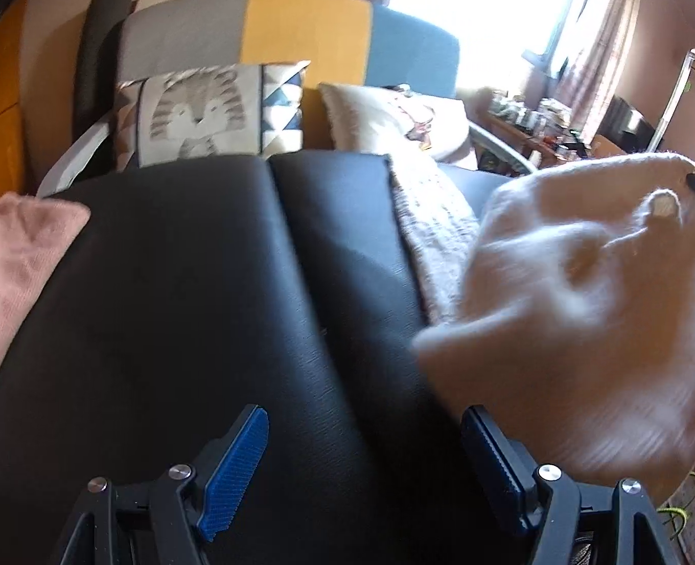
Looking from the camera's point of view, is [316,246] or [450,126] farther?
[450,126]

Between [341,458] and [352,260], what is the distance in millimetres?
170

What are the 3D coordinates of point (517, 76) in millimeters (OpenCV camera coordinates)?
(874, -1144, 1237)

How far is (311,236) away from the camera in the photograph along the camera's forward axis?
11.61 inches

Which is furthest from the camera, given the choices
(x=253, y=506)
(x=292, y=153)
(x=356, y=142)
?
(x=356, y=142)

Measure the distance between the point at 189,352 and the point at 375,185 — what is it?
0.307 m

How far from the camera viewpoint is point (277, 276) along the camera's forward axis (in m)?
0.250

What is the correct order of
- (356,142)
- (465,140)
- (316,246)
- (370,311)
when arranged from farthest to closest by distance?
(465,140) > (356,142) > (316,246) > (370,311)

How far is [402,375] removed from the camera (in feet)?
0.662

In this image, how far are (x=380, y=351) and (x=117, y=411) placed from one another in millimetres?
183

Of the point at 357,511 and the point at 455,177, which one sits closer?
the point at 357,511

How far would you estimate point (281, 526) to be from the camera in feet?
0.399

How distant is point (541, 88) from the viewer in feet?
4.257

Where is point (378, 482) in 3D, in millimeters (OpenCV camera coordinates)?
(16, 110, 147)

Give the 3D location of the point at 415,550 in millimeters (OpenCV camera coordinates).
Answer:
(35, 141, 119)

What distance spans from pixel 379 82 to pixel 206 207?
84.7 centimetres

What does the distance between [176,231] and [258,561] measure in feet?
0.913

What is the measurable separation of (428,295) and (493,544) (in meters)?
0.197

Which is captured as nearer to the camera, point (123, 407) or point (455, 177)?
point (123, 407)

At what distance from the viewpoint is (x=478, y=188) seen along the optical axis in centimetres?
48.2

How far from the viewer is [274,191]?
35.2 centimetres

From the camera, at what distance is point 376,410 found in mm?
181

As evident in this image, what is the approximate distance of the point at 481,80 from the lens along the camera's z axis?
1.225m
